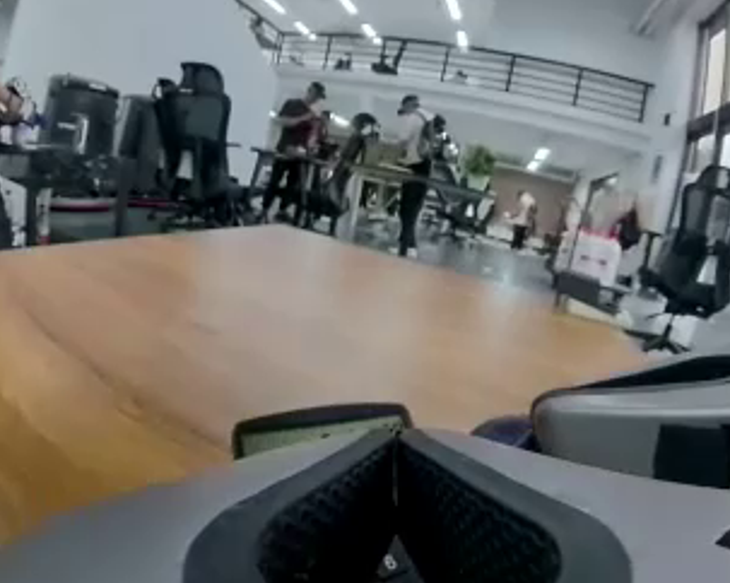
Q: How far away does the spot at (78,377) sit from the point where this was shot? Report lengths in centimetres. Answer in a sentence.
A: The camera is separated from the spot at (78,377) by 26.1 cm.
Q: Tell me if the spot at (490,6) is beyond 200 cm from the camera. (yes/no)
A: yes
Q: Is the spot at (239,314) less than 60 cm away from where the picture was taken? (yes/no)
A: yes
